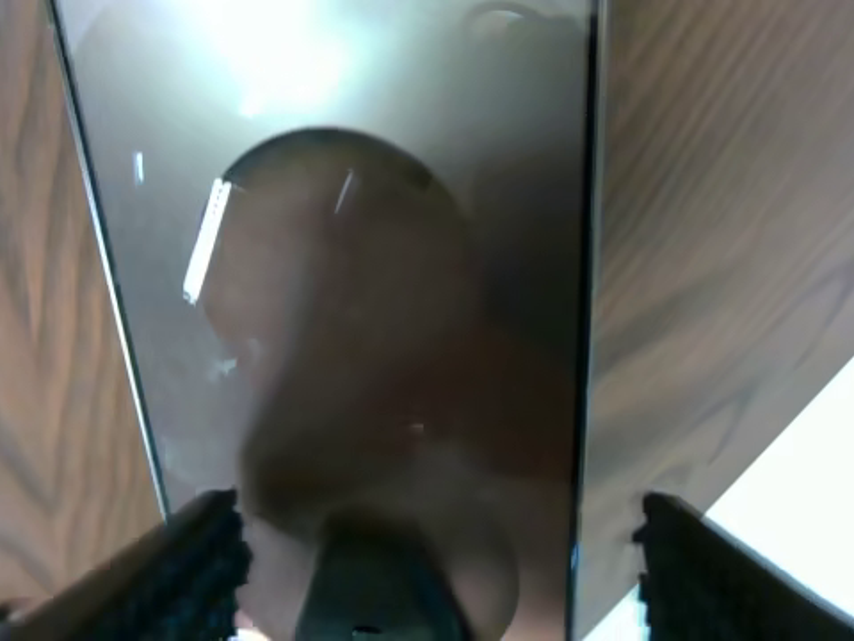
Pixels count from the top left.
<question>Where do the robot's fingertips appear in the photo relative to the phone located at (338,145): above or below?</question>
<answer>Below</answer>
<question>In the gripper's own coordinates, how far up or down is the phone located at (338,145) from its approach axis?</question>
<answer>Up by 3.9 centimeters</answer>
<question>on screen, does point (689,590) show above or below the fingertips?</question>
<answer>Below</answer>
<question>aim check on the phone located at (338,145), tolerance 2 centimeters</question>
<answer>Nope</answer>
